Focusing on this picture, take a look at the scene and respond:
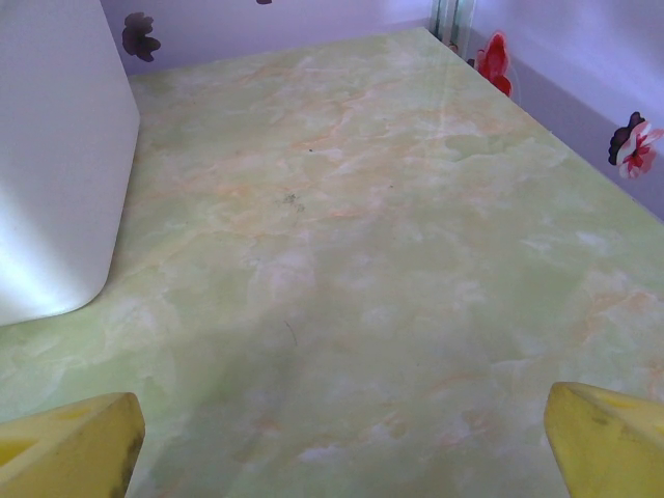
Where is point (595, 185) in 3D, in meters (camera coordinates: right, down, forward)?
(0.158, -0.039, 0.244)

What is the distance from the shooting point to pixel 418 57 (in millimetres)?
372

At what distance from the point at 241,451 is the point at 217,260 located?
98 mm

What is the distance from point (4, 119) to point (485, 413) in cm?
20.3

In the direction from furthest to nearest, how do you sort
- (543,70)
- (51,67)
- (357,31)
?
(357,31)
(543,70)
(51,67)

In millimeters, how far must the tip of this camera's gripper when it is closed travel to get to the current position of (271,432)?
75

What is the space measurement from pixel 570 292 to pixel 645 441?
14.3 cm

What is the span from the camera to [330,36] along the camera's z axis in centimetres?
42.3

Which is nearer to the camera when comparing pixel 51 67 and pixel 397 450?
pixel 397 450

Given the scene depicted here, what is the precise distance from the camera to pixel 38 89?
0.160 metres

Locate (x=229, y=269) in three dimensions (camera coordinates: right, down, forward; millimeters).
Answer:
(-54, 10, 209)

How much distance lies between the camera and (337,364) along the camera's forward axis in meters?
0.172

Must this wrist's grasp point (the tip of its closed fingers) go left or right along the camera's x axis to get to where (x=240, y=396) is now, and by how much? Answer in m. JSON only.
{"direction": "left", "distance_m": 0.040}

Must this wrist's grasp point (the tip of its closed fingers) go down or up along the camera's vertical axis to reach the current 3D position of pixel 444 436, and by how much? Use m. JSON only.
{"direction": "down", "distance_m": 0.034}

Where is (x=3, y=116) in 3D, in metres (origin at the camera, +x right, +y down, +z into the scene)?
(-0.112, -0.045, 0.135)

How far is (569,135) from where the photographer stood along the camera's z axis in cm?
35.0

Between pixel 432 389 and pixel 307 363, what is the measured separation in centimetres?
5.3

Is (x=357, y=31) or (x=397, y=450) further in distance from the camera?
(x=357, y=31)

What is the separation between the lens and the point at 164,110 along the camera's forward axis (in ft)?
1.056

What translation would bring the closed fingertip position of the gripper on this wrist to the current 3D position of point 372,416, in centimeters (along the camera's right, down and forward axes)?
(1.3, 2.9, 6.4)

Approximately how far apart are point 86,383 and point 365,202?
166 mm

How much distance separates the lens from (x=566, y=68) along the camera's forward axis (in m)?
0.334

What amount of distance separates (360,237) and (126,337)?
0.125 metres

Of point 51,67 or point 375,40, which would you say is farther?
point 375,40

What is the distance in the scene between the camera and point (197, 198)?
24.8 cm

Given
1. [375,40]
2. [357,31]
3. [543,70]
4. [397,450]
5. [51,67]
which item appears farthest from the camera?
[357,31]

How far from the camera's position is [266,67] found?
368 millimetres
